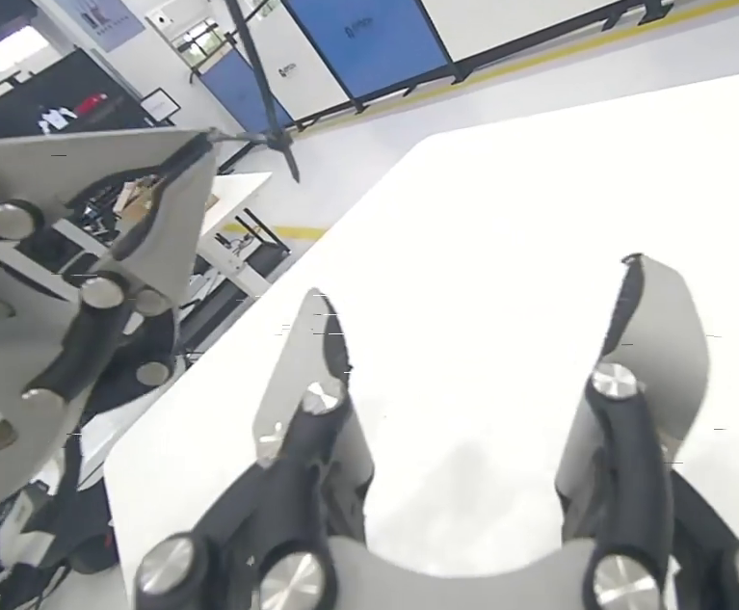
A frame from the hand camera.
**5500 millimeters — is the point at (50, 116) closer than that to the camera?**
yep

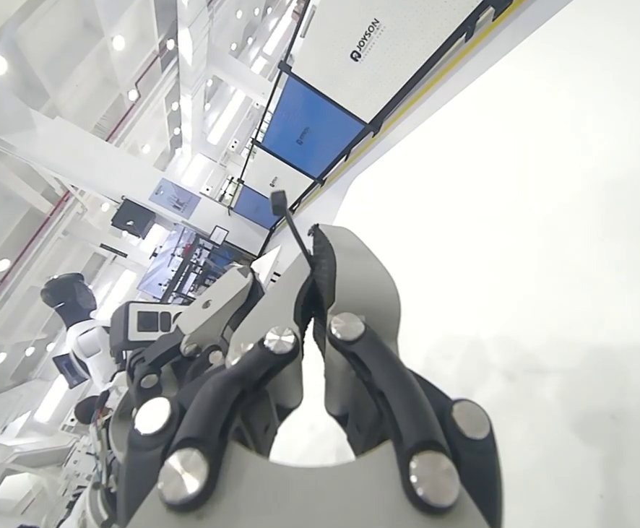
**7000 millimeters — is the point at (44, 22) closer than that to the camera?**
yep

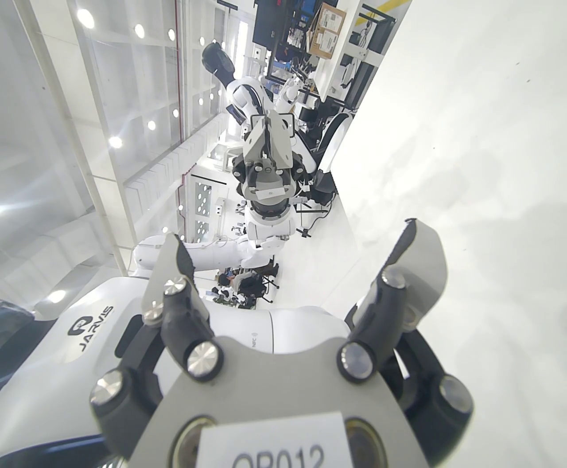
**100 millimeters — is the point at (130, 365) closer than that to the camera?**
yep

